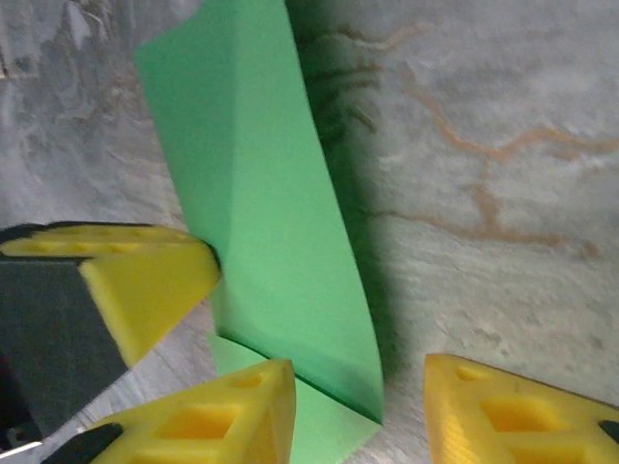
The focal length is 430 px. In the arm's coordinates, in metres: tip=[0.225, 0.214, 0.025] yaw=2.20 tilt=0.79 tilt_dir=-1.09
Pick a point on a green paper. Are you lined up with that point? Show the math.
Green paper: pixel (329, 431)
Going straight down, the gripper lands at: (383, 360)
Offset right in the image ≈ -0.018 m
Offset up in the image ≈ -0.034 m
Image right, in the arm's axes = (cos(yaw), sin(yaw)) = (cos(2.20), sin(2.20)) = (-0.589, 0.808)
Image up, in the arm's axes = (-sin(yaw), cos(yaw)) = (-0.808, -0.589)
Move = offset right × image right + offset up × image up = -0.018 × (-0.589, 0.808) + (-0.034) × (-0.808, -0.589) = (0.038, 0.005) m
New position = tip + move = (0.225, 0.214) + (0.038, 0.005) = (0.263, 0.219) m
Length of the move = √(0.038² + 0.005²) = 0.038 m
Lined up (within 0.02 m)? 0.038 ≥ 0.02, so no
